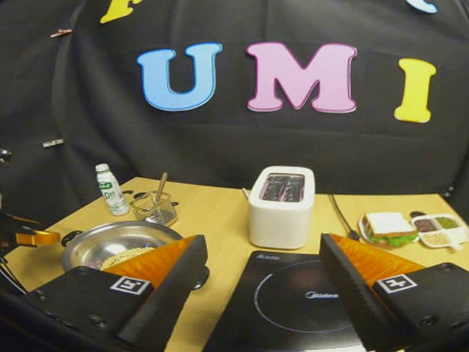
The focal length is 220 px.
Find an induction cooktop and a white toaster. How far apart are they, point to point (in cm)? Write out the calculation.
Induction cooktop: at (290, 308), depth ~ 23.5 cm
White toaster: at (281, 206), depth ~ 37.5 cm
Difference in the image plane ~ 14.7 cm
Depth difference = 37.5 - 23.5 = 14.0 cm
Distance = sqrt(difference in the image plane**2 + depth difference**2) = sqrt(14.7**2 + 14.0**2) = 20.3 cm
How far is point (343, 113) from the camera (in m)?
0.646
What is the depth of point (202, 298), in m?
0.281
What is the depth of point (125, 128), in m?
0.773
